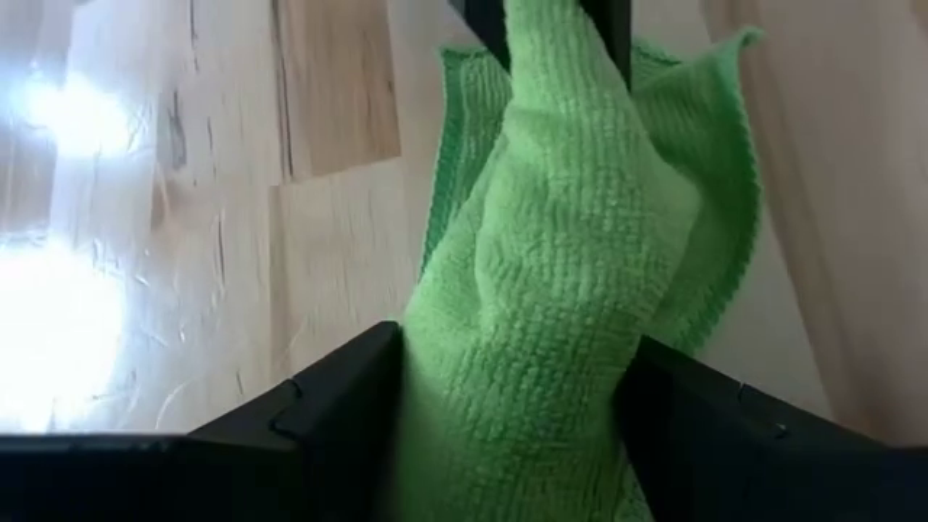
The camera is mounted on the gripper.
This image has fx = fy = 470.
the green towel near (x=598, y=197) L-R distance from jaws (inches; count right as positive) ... 0.5
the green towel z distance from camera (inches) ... 3.4
